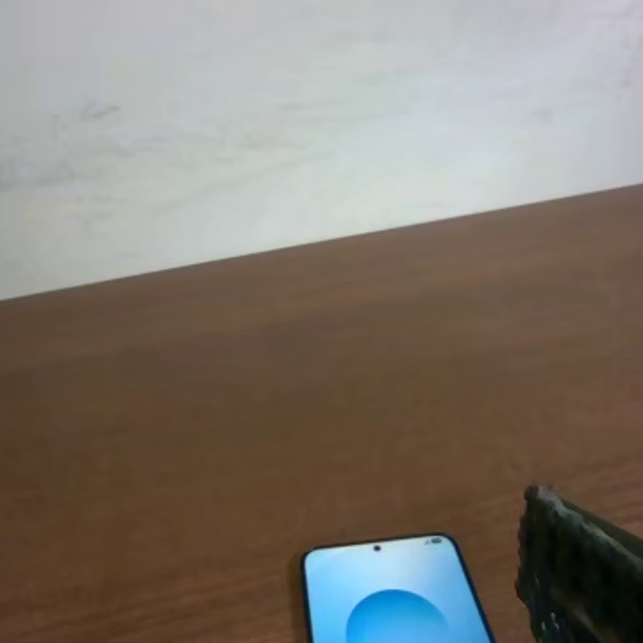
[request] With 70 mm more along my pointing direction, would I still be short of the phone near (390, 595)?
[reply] Yes.
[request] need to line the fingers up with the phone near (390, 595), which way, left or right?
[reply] Right.
